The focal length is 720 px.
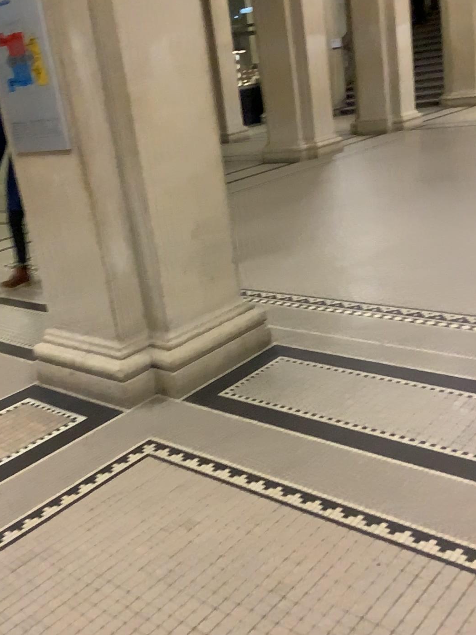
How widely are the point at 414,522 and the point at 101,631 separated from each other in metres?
0.97

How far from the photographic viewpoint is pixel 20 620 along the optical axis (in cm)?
206

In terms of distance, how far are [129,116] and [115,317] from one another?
923 mm

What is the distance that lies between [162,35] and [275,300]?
182 centimetres

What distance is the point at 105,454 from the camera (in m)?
2.92

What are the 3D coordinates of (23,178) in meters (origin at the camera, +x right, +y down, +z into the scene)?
(-1.01, -0.66, 3.37)

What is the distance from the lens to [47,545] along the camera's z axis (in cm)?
237

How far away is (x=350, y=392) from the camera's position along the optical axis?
314cm

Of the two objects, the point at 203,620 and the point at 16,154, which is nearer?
the point at 203,620

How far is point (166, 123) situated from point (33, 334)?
1.95 m

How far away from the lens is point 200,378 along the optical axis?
344 centimetres

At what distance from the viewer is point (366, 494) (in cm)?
241

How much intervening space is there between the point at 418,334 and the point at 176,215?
4.51 ft

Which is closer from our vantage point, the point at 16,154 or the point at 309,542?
the point at 309,542

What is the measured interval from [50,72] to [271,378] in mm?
1672

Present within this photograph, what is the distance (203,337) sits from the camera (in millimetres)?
3452

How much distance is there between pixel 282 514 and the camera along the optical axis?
237 centimetres

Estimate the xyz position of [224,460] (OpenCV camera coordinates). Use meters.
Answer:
(-0.05, 0.54, 2.74)

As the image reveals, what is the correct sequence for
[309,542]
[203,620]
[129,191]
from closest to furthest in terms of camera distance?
1. [203,620]
2. [309,542]
3. [129,191]

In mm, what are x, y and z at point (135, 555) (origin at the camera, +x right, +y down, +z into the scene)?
(-318, 741, 2263)

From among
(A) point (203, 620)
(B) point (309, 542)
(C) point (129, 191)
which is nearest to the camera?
(A) point (203, 620)

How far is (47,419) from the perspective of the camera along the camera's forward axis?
3.30m
